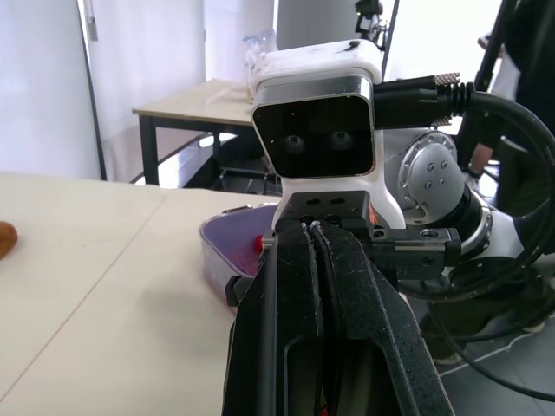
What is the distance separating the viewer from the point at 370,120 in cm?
12.1

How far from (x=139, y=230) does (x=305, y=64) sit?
484 mm

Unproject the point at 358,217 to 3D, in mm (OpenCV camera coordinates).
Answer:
(31, 4, 134)

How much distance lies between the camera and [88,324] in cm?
36.4

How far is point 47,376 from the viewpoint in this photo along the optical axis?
1.008ft

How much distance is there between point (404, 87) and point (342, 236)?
0.224ft

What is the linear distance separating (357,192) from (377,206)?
0.049 ft

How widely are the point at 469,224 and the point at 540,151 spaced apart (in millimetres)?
142

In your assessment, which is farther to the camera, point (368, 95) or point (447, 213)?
point (447, 213)

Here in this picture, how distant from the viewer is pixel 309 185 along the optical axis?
0.512 ft

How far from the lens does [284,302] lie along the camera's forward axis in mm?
61

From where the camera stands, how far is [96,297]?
400 millimetres

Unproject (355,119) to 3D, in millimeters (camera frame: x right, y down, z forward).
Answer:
(27, -32, 121)

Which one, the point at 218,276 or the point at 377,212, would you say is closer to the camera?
the point at 377,212

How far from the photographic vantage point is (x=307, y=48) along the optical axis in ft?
0.42

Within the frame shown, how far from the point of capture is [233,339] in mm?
60

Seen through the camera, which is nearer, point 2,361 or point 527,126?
point 527,126

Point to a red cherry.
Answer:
(259,243)
